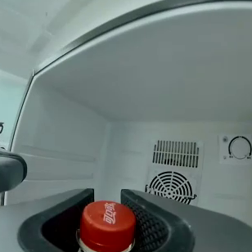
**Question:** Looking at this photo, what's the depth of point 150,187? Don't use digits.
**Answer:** two hundred thirty-nine millimetres

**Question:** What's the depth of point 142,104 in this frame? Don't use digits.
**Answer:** one hundred ninety-four millimetres

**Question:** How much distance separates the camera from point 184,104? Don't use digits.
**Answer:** one hundred seventy-two millimetres

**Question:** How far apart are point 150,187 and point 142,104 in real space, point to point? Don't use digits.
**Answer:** one hundred sixty-eight millimetres

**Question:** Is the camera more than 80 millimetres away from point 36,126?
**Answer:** yes

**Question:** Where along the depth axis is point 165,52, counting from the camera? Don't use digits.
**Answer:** ninety-four millimetres

